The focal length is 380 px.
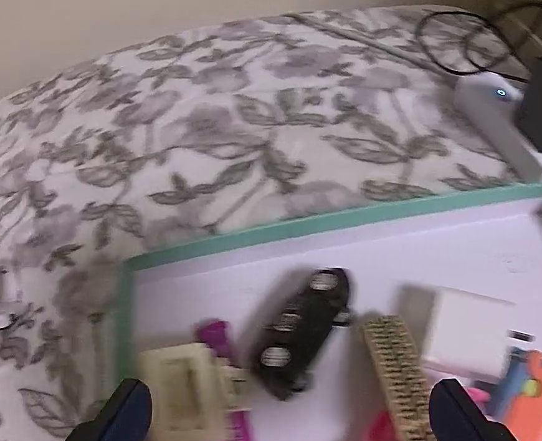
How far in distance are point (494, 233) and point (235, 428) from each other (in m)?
0.200

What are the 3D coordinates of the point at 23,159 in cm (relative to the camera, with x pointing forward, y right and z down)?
(34.3, -26.2, -7.5)

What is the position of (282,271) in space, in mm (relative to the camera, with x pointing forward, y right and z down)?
(227, 7, 30)

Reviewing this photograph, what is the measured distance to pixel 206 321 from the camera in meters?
0.215

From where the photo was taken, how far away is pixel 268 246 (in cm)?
22.4

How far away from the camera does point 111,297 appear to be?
0.774 feet

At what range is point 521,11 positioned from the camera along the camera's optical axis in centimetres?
40.1

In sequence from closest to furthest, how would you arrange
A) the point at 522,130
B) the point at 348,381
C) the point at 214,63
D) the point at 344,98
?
the point at 348,381 < the point at 522,130 < the point at 344,98 < the point at 214,63

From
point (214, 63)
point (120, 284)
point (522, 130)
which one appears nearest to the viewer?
point (120, 284)

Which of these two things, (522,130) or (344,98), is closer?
(522,130)

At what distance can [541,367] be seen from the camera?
151mm

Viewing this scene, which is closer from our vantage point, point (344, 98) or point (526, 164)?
point (526, 164)

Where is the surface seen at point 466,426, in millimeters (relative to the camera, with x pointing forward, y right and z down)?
(75, 49, 49)

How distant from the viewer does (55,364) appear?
21.4cm

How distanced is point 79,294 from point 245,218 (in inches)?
5.06

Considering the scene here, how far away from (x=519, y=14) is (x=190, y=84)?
1.488ft

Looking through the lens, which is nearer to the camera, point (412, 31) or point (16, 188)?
point (16, 188)

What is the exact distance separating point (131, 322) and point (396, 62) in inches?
12.94

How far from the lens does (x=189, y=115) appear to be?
328 millimetres

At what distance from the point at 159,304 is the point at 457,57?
14.60 inches

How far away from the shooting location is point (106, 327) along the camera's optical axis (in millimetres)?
224

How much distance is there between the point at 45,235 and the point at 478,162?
0.350m

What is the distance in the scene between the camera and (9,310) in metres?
0.228
